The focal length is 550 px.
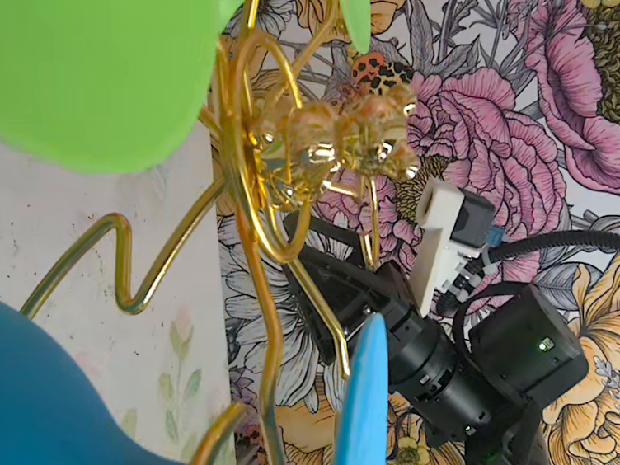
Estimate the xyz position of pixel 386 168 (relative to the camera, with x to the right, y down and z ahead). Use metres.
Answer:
(0.022, -0.017, 0.162)

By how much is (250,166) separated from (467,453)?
0.335 m

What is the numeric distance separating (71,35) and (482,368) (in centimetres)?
38.7

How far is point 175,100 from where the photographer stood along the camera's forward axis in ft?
0.281

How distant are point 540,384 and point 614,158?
475 mm

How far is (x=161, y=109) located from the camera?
0.269ft

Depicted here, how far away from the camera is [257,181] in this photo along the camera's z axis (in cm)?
17.1

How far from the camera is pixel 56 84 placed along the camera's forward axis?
0.063m

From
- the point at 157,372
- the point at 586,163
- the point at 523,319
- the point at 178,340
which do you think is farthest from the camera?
the point at 586,163

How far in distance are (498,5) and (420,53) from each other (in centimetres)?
12.1

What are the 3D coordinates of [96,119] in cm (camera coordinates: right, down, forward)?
(-2.6, -1.3, 6.9)

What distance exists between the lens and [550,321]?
0.376 meters

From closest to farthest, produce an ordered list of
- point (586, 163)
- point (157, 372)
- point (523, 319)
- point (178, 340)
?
1. point (523, 319)
2. point (157, 372)
3. point (178, 340)
4. point (586, 163)

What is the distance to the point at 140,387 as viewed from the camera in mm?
601

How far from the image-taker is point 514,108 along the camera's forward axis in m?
0.778

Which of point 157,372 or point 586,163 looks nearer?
point 157,372

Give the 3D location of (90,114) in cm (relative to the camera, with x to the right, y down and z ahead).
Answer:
(-2.6, -1.3, 6.8)

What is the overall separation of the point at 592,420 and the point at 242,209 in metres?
0.774

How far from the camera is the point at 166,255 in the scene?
0.608 ft

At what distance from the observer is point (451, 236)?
383 mm

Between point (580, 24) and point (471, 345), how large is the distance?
546mm
